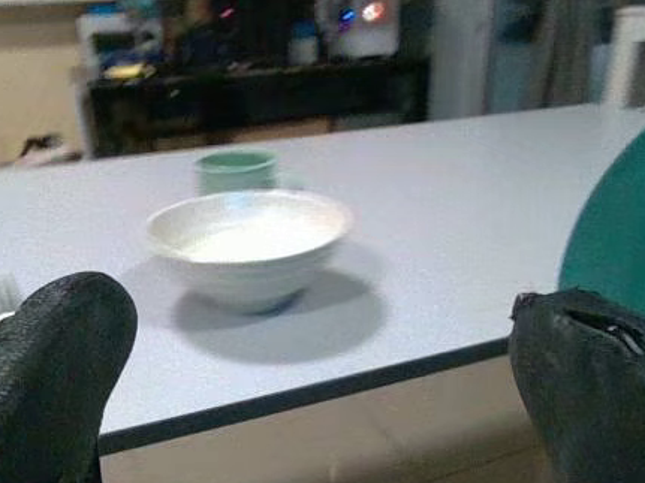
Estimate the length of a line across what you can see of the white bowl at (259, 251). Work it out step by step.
True span ≈ 12.5 cm
Opposite edges: (156, 251), (331, 251)
Apparent span = 331 − 156 = 175 px
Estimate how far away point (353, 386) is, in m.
0.392
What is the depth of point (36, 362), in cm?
7.1
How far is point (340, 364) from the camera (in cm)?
40.2
